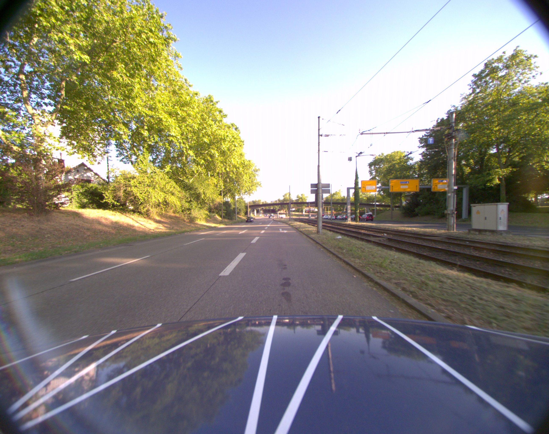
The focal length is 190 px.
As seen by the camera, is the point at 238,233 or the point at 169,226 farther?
the point at 169,226

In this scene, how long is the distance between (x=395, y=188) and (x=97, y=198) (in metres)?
40.4

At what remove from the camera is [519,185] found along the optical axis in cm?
2912

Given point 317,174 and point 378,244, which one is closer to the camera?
point 378,244

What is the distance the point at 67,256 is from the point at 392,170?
200ft

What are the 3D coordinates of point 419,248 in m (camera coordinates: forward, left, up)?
(8.76, -6.52, -1.31)

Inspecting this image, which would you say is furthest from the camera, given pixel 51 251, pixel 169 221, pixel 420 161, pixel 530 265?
pixel 420 161

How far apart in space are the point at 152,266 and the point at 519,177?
163 feet

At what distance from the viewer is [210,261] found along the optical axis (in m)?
7.32

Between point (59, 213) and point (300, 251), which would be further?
point (59, 213)

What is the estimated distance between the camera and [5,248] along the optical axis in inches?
341

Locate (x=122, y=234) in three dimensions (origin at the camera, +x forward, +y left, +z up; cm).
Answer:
(1474, 1170, -119)

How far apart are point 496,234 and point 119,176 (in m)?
27.7

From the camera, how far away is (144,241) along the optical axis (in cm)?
1332

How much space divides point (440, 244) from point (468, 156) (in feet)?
95.7

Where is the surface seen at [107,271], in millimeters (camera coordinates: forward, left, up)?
(6332, 5520, -1701)

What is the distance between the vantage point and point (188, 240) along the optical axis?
14.2 metres

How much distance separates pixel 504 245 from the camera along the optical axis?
8.96 m

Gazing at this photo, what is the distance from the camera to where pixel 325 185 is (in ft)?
44.3

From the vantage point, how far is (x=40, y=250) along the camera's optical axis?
30.2 ft

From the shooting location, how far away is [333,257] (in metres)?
6.83

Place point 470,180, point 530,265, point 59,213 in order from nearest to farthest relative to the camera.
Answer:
point 530,265 < point 59,213 < point 470,180

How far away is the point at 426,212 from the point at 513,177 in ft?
42.9
